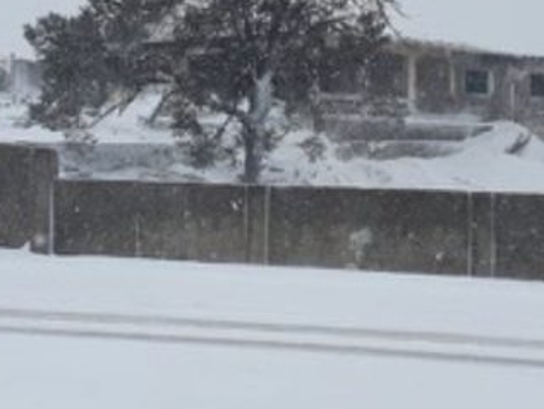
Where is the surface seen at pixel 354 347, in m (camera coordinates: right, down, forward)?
(0.68, 1.18, 10.46)

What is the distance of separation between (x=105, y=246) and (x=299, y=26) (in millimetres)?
18600

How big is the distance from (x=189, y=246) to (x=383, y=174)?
22.4m

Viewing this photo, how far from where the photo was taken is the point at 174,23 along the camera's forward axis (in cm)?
3527

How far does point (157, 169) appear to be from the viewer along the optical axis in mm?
38556

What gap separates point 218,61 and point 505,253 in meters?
18.9

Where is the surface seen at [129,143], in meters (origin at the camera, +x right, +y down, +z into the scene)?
(-4.59, -1.98, 40.57)

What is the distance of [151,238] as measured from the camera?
18.4 metres

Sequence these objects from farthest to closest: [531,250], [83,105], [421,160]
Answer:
[421,160]
[83,105]
[531,250]

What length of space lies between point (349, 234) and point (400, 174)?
75.6ft

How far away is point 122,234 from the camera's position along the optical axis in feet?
60.1

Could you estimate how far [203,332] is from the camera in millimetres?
10892

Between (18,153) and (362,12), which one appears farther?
(362,12)

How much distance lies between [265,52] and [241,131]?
248 centimetres

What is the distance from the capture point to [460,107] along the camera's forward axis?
4835 cm

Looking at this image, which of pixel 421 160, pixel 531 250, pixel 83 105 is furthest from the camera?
pixel 421 160

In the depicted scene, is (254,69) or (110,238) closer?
(110,238)

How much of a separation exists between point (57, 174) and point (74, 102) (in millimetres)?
15866

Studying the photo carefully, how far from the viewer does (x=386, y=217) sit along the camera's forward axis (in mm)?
17863

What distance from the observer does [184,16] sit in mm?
35103

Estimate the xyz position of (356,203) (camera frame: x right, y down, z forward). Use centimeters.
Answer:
(120, -2, 1800)

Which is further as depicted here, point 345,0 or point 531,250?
point 345,0

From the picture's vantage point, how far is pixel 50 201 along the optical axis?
18.0 m
